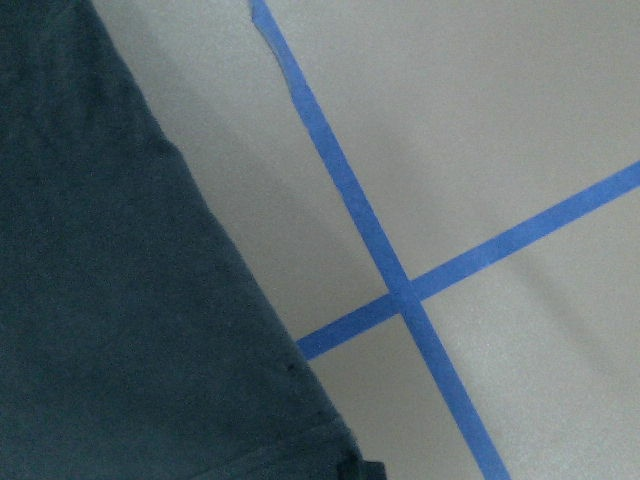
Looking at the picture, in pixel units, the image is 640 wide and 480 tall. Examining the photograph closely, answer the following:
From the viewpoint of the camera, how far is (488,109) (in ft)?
0.694

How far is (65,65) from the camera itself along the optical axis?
0.200 meters

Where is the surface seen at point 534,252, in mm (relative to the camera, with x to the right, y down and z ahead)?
(95, 6, 206)

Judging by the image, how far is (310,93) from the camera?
210 mm

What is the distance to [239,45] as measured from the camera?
0.211 metres

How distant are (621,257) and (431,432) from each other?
0.116 meters

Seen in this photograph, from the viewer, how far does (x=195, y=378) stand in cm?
18.9

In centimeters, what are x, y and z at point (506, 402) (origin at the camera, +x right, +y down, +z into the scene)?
(8.0, 7.1, 20.1)

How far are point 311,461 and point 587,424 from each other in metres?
0.123

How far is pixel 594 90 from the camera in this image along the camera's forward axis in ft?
0.701

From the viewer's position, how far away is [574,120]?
21.2cm

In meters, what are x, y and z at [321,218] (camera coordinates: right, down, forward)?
(0.000, -0.009, 0.205)

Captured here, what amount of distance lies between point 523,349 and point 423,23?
0.507ft

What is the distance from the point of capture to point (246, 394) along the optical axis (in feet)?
0.613

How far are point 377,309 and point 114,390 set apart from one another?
0.115 m

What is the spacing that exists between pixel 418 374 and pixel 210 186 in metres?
0.123

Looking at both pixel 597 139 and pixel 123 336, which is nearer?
pixel 123 336

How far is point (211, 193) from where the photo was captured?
0.205 metres

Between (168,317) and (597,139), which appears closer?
(168,317)

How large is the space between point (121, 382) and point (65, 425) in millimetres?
29
